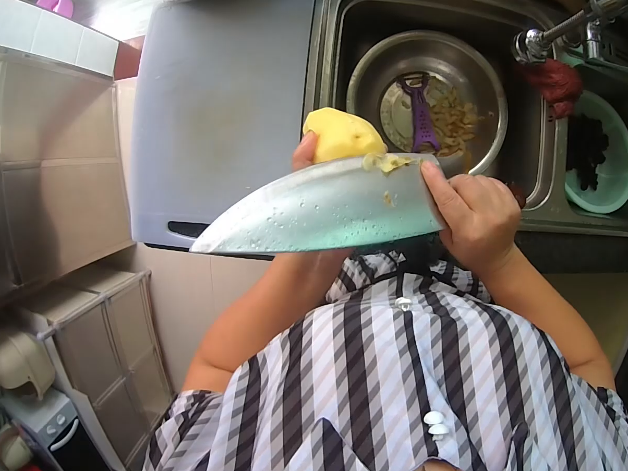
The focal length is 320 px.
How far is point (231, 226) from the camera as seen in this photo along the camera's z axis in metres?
0.21

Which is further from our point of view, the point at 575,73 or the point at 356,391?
the point at 575,73

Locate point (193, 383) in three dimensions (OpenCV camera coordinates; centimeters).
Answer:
(-13.5, 15.8, 30.3)

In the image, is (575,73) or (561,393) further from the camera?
(575,73)

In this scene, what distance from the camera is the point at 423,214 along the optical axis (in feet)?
0.89

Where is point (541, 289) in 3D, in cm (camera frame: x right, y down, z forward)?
(24.6, 6.4, 28.5)

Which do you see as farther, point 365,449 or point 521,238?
point 521,238

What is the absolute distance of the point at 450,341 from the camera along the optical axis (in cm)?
20.4

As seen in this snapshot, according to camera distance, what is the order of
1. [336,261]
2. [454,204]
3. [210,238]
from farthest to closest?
[336,261] > [454,204] > [210,238]

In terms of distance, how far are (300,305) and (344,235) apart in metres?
0.10

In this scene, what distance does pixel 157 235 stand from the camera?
1.720 ft

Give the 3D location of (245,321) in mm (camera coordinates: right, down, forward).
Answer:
(-72, 88, 316)

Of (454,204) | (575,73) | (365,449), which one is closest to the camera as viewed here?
(365,449)

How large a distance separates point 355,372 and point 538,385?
0.426 feet

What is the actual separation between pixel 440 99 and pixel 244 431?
2.341 ft

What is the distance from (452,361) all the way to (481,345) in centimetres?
2.5

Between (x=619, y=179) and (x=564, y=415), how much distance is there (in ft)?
2.33

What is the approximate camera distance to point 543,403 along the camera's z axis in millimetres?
154

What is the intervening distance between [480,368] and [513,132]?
60.3 centimetres

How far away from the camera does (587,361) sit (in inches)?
9.28

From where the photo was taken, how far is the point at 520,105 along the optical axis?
534 millimetres

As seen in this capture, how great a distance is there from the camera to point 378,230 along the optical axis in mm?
249

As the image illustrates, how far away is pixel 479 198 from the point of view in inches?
10.24
